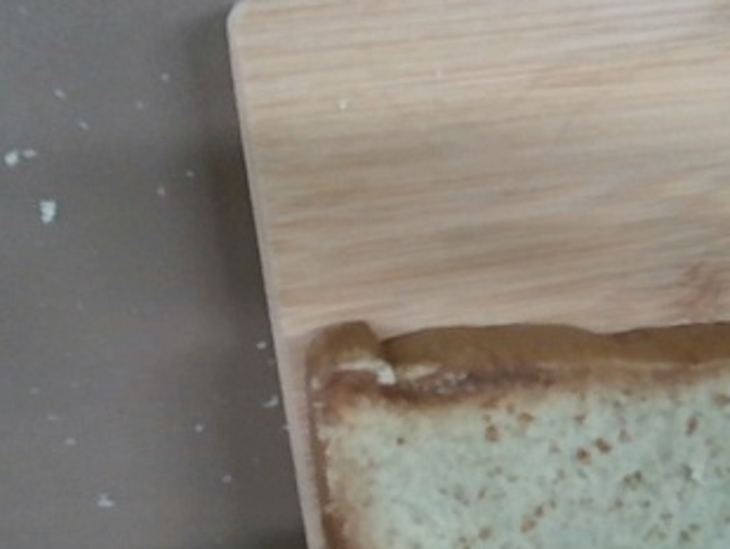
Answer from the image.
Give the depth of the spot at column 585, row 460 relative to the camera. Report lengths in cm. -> 15.9 centimetres.
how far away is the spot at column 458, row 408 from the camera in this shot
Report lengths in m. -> 0.152 metres.
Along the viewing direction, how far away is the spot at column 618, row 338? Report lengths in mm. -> 169 millimetres.
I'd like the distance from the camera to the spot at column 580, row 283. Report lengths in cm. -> 17.1 centimetres.
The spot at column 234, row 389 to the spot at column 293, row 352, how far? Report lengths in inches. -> 0.7 inches.
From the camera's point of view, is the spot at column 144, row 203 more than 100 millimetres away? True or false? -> True.
